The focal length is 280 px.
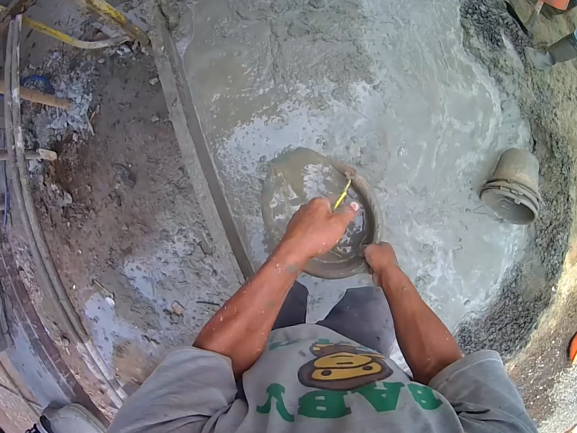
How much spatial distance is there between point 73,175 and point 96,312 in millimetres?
810

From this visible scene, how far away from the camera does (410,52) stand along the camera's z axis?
35.73 inches

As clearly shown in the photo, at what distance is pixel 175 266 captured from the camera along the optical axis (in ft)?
4.16

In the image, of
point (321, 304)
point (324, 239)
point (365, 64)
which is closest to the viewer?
point (324, 239)

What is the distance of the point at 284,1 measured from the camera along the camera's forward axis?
34.15 inches

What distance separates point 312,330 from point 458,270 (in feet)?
2.92

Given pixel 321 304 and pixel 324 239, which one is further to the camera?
pixel 321 304

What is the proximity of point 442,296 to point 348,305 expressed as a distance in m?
0.64

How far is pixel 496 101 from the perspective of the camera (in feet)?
2.97

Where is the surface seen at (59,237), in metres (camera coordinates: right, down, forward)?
(-1.359, 0.149, 1.256)

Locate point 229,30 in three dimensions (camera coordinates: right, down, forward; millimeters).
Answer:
(-230, -717, 898)

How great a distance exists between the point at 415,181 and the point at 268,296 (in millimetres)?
903

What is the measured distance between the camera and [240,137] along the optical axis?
3.205ft

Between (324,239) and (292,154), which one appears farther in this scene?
(292,154)

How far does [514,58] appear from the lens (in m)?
0.81

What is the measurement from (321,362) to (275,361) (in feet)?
0.18

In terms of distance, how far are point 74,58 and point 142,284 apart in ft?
4.29

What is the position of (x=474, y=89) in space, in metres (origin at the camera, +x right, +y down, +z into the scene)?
(0.797, -0.530, 0.912)

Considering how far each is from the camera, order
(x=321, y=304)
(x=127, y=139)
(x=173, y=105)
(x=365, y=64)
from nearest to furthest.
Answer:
(x=173, y=105) < (x=365, y=64) < (x=321, y=304) < (x=127, y=139)

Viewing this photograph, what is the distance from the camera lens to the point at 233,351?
31.4 centimetres

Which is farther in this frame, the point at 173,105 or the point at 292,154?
the point at 173,105

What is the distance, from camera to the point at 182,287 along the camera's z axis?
4.231ft

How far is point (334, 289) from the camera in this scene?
1088 millimetres
